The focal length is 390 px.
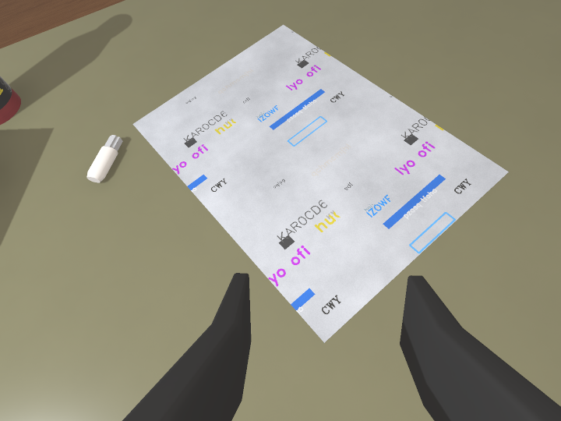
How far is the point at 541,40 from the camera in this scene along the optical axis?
39.8 cm

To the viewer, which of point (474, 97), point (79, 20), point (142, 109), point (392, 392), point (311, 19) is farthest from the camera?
point (79, 20)

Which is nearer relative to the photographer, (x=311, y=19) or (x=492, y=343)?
(x=492, y=343)

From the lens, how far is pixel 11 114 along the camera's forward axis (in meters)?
0.447

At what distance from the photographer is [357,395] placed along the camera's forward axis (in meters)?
0.264

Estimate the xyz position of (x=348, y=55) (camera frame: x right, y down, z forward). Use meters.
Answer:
(0.073, -0.167, 0.424)

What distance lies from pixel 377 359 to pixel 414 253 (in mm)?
86

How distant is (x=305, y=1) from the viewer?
0.481 metres

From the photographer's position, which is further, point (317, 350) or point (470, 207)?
point (470, 207)

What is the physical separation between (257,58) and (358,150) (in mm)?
172

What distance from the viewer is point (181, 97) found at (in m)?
0.427

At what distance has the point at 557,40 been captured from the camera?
1.297 ft

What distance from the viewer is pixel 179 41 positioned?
475 mm

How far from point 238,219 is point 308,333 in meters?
0.114

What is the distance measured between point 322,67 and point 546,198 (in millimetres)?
245

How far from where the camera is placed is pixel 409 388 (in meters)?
0.262

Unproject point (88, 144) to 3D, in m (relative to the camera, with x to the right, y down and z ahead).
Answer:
(-0.201, -0.069, 0.412)
